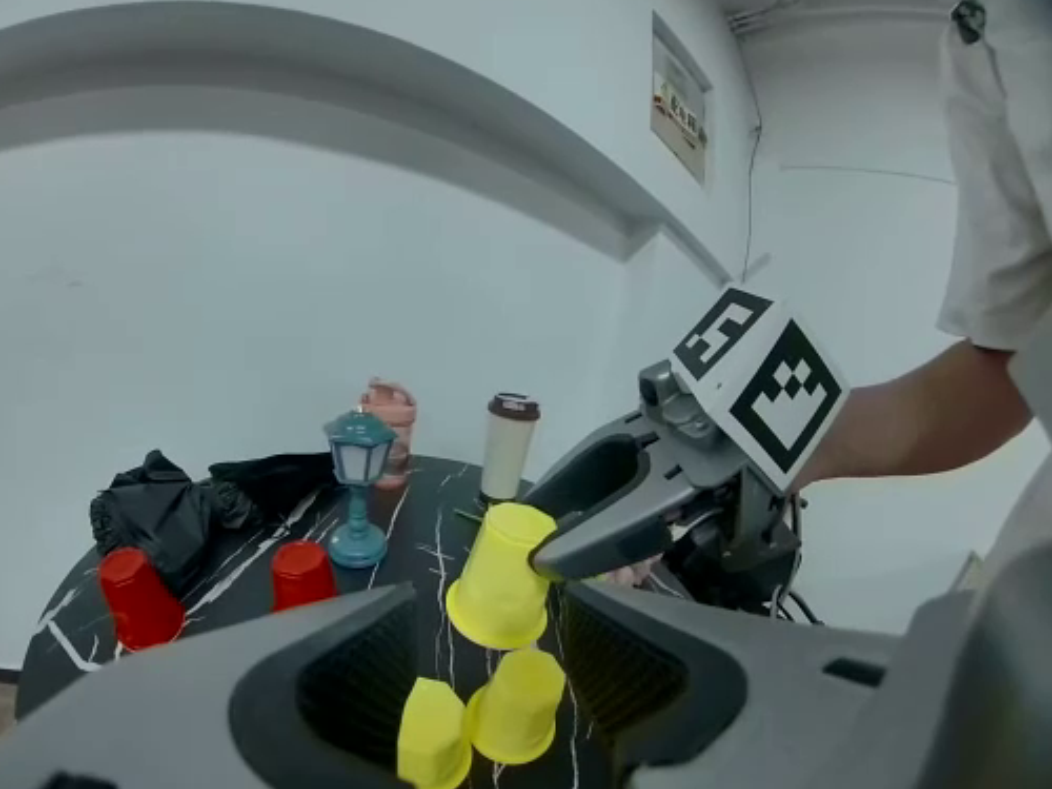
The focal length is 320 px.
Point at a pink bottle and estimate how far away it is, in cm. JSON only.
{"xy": [388, 402], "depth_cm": 51.3}
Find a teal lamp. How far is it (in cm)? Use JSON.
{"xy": [360, 438], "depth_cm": 30.9}
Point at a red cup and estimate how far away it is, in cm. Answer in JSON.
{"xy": [299, 571], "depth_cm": 23.6}
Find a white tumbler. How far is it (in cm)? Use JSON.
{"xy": [514, 413], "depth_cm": 49.7}
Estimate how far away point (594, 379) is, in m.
1.043
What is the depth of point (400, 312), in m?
0.629
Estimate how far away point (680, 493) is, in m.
0.134
